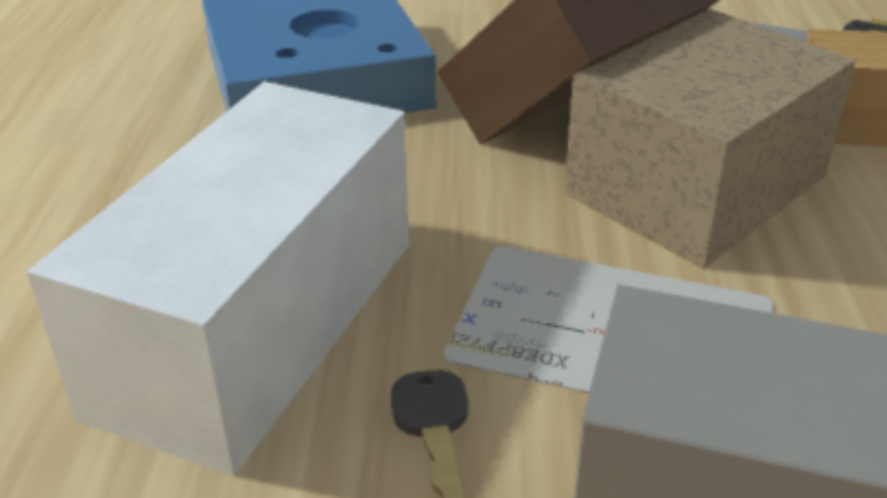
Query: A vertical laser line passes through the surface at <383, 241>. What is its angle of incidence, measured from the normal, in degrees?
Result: 90
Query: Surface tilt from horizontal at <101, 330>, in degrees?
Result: 90
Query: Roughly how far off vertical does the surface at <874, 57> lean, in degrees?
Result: 89
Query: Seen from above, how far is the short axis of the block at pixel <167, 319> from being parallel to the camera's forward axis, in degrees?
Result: 67
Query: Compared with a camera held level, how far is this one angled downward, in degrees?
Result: 38
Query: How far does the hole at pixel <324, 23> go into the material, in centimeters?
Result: 0.6
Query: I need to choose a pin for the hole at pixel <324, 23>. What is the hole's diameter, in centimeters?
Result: 2.8
